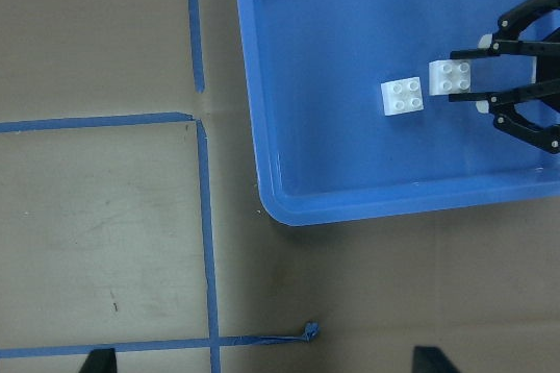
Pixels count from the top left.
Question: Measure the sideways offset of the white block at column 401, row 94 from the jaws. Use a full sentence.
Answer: Seen from the wrist camera, the white block at column 401, row 94 is offset from the fingertips by 15.3 cm to the right.

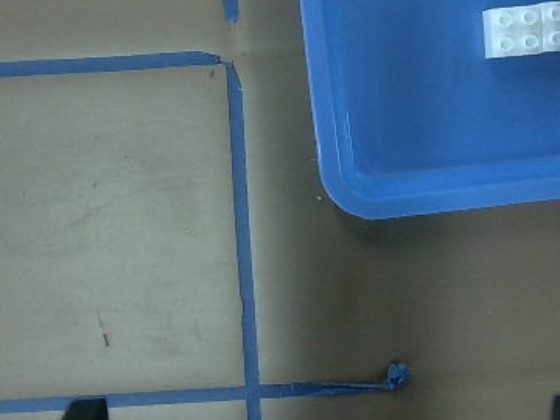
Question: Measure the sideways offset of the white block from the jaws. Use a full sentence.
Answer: Seen from the wrist camera, the white block is offset from the fingertips by 17.1 cm to the right.

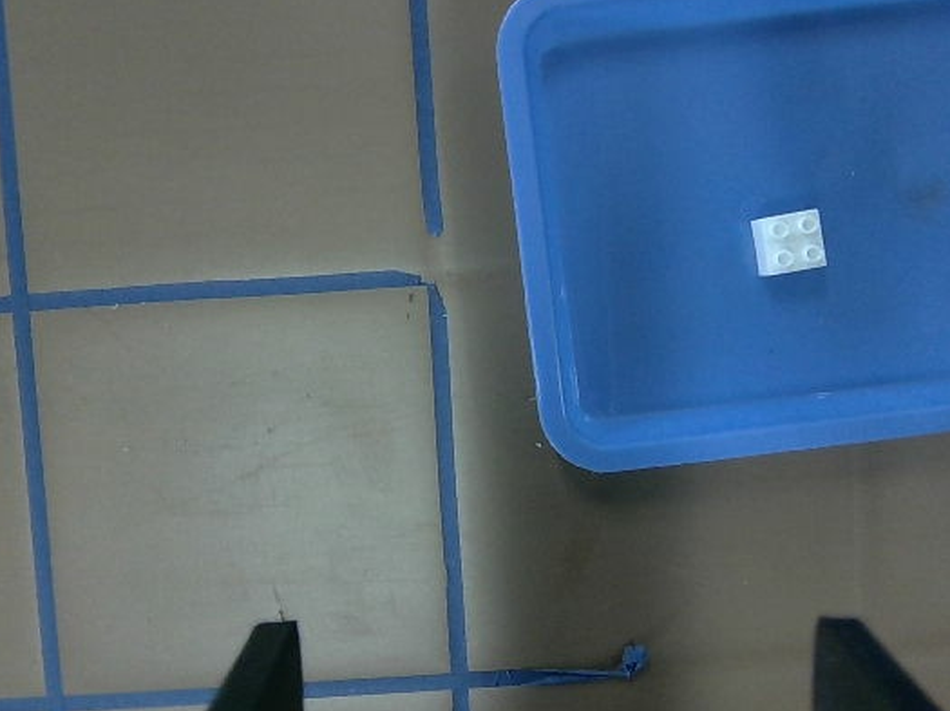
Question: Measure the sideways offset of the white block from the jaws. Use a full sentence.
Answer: Seen from the wrist camera, the white block is offset from the fingertips by 14.8 cm to the right.

